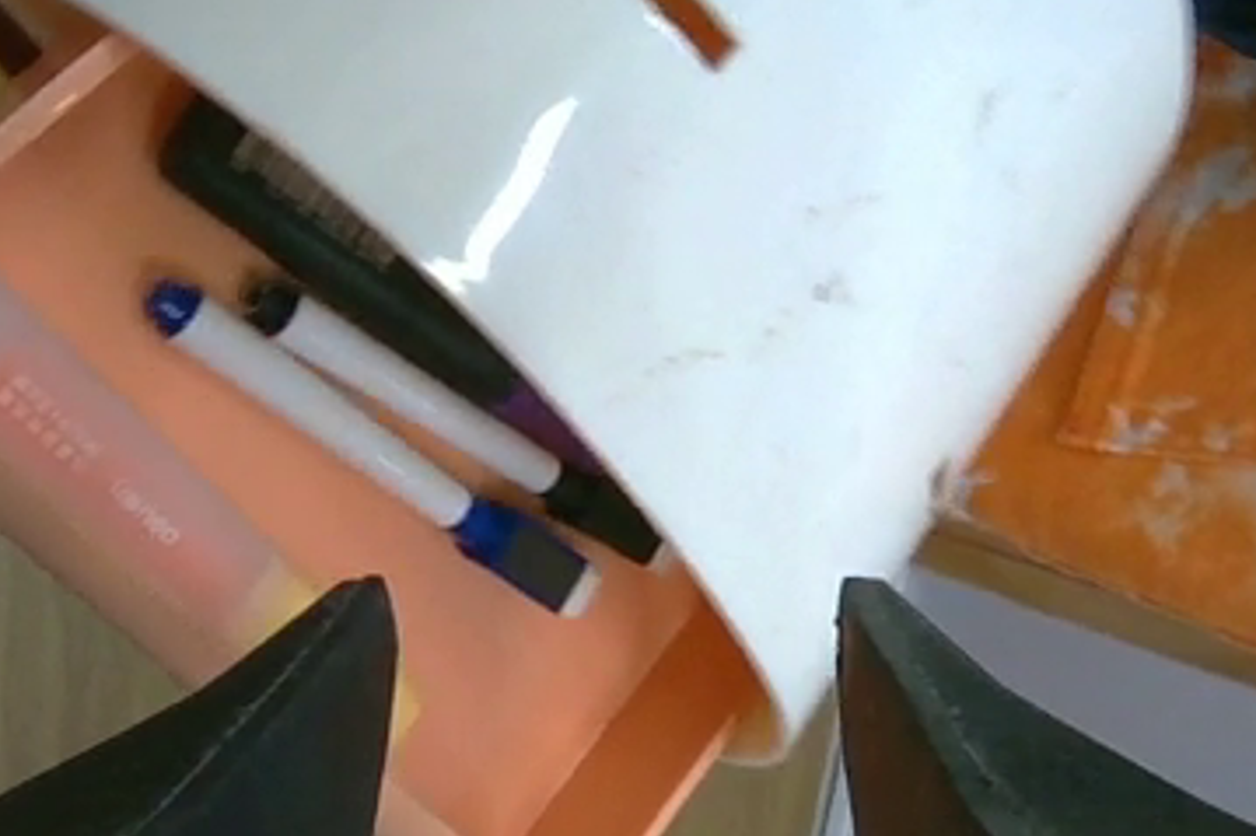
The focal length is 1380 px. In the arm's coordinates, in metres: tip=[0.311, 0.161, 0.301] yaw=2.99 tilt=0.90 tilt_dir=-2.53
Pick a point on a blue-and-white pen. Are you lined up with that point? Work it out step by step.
Blue-and-white pen: pixel (498, 536)
Where the gripper would land, going straight down: (194, 413)
Error right in the image ≈ 0.056 m
Error up in the image ≈ -0.035 m
Image right, in the arm's axes = (cos(yaw), sin(yaw)) = (cos(2.99), sin(2.99)) = (-0.989, 0.151)
Image up, in the arm's axes = (-sin(yaw), cos(yaw)) = (-0.151, -0.989)
Move = error right * image right + error up * image up = 0.056 * (-0.989, 0.151) + (-0.035) * (-0.151, -0.989) = (-0.050, 0.043) m
Goal = tip + move = (0.311, 0.161) + (-0.050, 0.043) = (0.261, 0.204) m
Length of the move = sqrt((-0.050)^2 + 0.043^2) = 0.066 m
Lined up (within 0.02 m)? 0.066 >= 0.02, so no
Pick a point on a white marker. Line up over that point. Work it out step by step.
White marker: pixel (302, 327)
Where the gripper would land, going straight down: (194, 413)
Error right in the image ≈ 0.018 m
Error up in the image ≈ 0.012 m
Image right, in the arm's axes = (cos(yaw), sin(yaw)) = (cos(2.99), sin(2.99)) = (-0.989, 0.151)
Image up, in the arm's axes = (-sin(yaw), cos(yaw)) = (-0.151, -0.989)
Move = error right * image right + error up * image up = 0.018 * (-0.989, 0.151) + 0.012 * (-0.151, -0.989) = (-0.020, -0.009) m
Goal = tip + move = (0.311, 0.161) + (-0.020, -0.009) = (0.291, 0.152) m
Length of the move = sqrt((-0.020)^2 + (-0.009)^2) = 0.022 m
Lined up already (within 0.02 m)? 0.022 >= 0.02, so no
